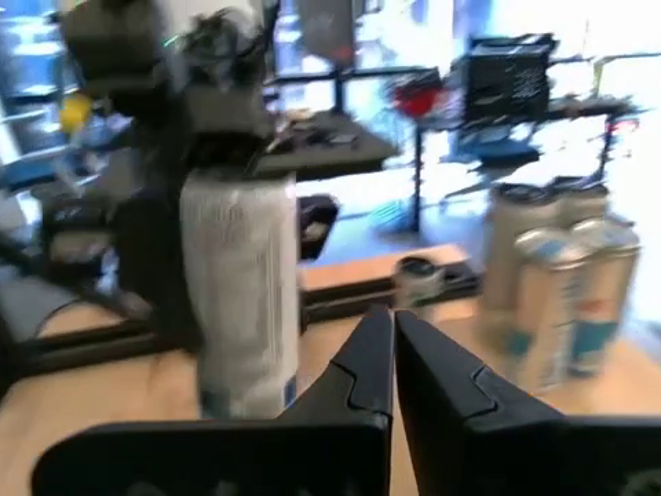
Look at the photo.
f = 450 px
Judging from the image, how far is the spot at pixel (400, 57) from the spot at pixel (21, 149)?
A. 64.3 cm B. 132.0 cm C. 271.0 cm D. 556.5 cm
C
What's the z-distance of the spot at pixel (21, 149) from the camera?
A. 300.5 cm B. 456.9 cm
A
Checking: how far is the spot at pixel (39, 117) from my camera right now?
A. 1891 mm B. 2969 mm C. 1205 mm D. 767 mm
B
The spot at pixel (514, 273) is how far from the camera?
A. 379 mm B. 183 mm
A
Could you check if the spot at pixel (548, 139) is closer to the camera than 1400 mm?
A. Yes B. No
B
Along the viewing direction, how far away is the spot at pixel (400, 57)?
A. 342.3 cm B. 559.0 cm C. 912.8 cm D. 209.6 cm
A
